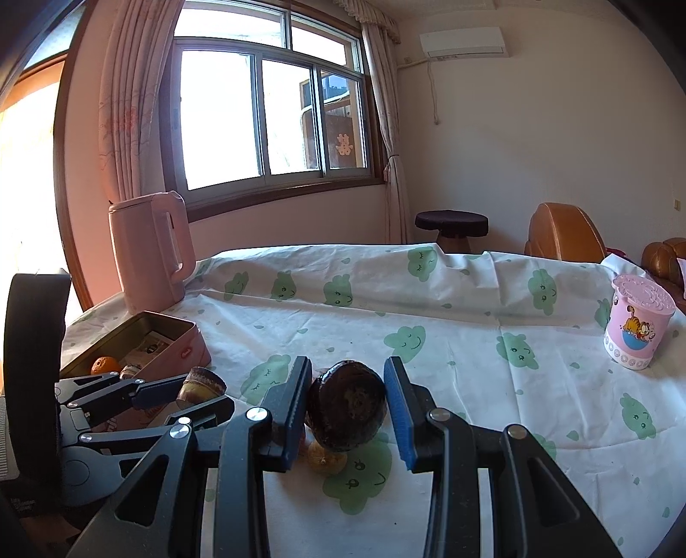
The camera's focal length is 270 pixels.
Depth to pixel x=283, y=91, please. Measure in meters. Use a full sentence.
From the viewpoint of this photo, pixel x=283, y=91 is 1.430 m away.
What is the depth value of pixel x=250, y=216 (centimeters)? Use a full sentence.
Pixel x=250, y=216 sits 134.8 cm from the camera.
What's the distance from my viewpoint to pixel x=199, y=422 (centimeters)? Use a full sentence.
From where the picture was taken, pixel x=199, y=422 is about 12.1 cm away.
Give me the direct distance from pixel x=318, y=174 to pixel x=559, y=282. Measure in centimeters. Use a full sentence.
In the real scene, pixel x=318, y=174 and pixel x=559, y=282 are separated by 176.4 cm, point to point.
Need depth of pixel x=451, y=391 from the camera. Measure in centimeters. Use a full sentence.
Pixel x=451, y=391 lies at roughly 19.9 cm from the camera.
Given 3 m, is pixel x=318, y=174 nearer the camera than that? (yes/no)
yes
